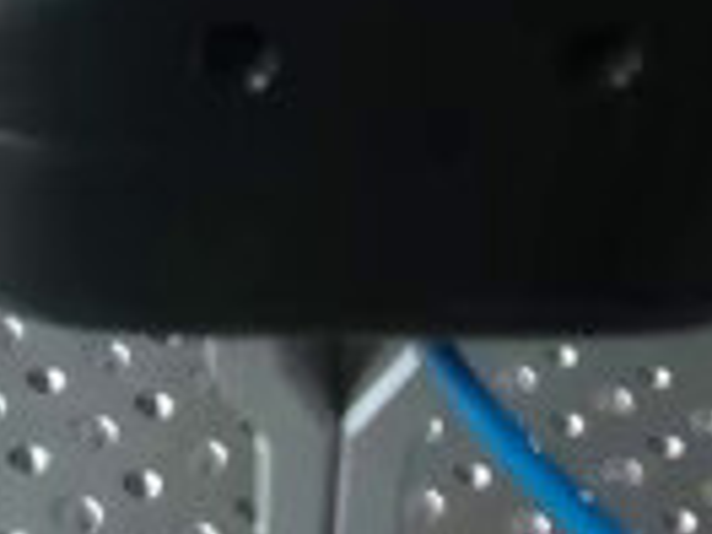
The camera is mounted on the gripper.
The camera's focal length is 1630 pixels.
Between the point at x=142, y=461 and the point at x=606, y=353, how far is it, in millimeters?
107 mm.
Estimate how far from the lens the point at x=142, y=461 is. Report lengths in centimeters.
27.9 cm.
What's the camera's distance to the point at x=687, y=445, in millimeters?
324 mm.
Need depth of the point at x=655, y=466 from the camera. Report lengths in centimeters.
31.6 cm.
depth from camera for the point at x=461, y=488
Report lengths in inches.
11.7 in.
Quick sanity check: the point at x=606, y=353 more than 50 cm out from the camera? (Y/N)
N.
